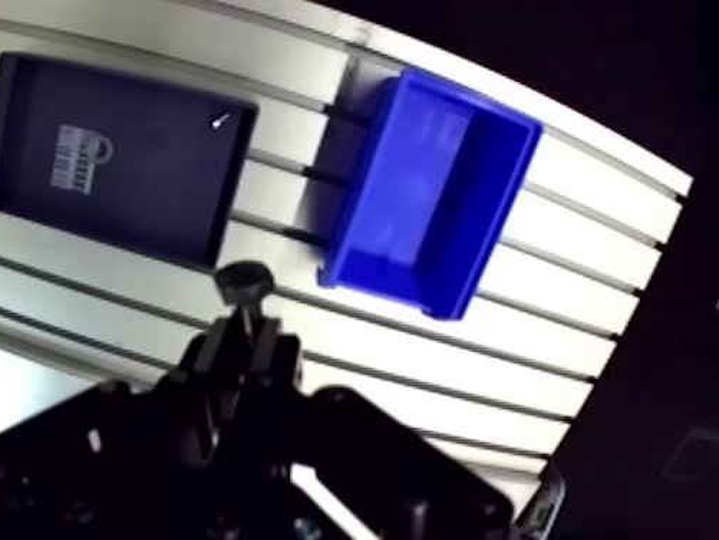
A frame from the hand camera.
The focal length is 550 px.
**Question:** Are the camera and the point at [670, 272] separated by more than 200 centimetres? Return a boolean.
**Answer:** False

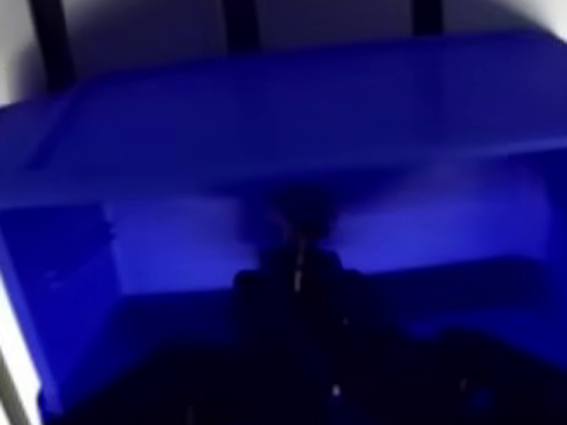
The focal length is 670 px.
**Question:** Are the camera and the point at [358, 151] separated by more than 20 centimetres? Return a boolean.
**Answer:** False

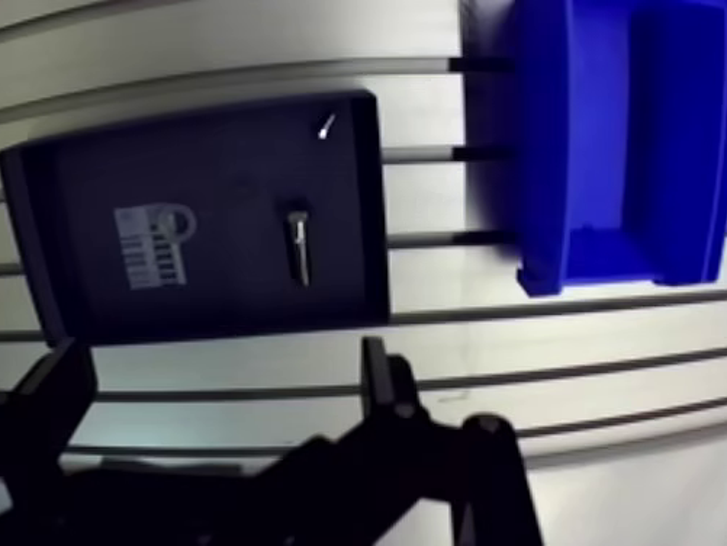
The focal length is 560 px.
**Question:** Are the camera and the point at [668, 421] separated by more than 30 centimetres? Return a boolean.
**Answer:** True

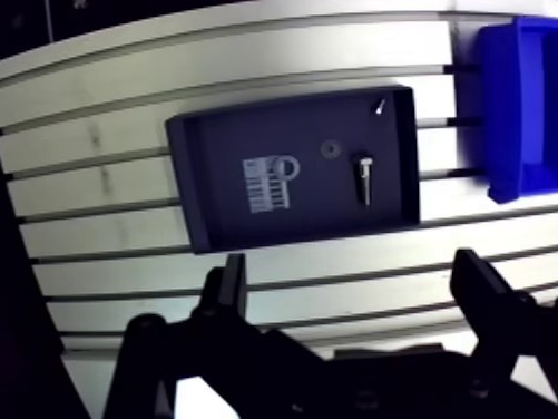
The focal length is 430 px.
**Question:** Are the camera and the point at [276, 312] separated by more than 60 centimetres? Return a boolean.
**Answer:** False

